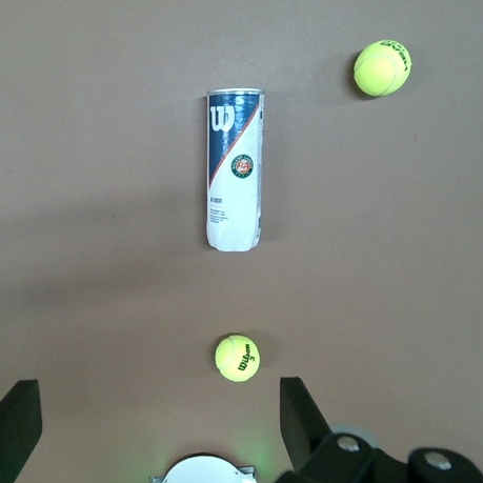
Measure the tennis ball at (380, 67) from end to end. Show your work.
Real size ≈ 6.7 cm
Edge pixels: (354, 67), (410, 67)
Size in pixels = 410 − 354 = 56 px
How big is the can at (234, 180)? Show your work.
Real size ≈ 20.8 cm
Edge pixels: (234, 251), (235, 89)
Size in pixels = √((235 − 234)² + (251 − 89)²) = 162 px
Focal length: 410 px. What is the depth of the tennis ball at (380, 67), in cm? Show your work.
Depth = focal length × real size ÷ size in pixels = 410 × 6.7 ÷ 56 = 49.1 cm
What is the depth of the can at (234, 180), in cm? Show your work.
Depth = focal length × real size ÷ size in pixels = 410 × 20.8 ÷ 162 = 52.6 cm
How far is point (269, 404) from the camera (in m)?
0.691
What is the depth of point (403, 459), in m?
0.710
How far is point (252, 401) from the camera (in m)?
0.690
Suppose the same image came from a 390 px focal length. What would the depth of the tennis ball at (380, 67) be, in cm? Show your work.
Depth = focal length × real size ÷ size in pixels = 390 × 6.7 ÷ 56 = 46.7 cm
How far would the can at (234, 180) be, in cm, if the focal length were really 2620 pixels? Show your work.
Depth = focal length × real size ÷ size in pixels = 2620 × 20.8 ÷ 162 = 336.4 cm
